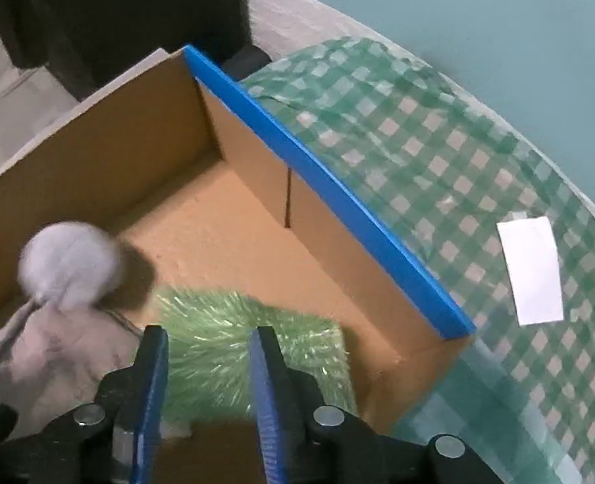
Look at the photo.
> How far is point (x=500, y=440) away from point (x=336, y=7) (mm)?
Somewhere around 826mm.
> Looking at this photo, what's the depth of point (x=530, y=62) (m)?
Its depth is about 0.550m.
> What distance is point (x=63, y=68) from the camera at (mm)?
772mm from the camera.
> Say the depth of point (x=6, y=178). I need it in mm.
Depth: 186mm.
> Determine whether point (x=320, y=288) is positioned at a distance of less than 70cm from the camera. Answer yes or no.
Yes
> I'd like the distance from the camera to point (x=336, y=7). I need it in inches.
Around 30.3in.
